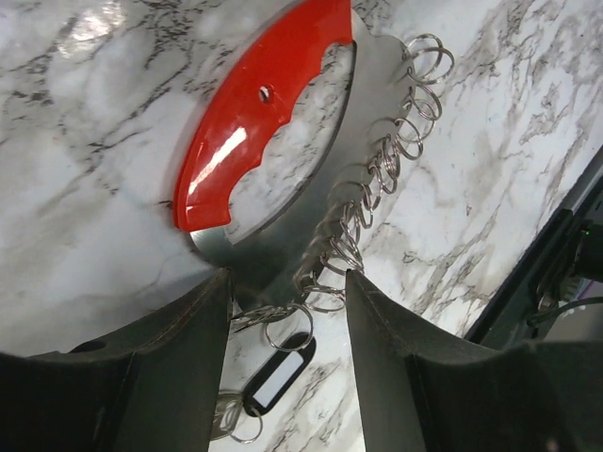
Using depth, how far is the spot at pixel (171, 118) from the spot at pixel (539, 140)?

0.310m.

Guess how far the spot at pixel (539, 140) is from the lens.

0.312m.

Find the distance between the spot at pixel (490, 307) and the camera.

0.334m.

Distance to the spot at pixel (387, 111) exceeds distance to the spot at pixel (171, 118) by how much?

0.062m.

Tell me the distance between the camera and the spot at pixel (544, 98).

0.300m.

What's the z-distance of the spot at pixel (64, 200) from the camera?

0.113m.

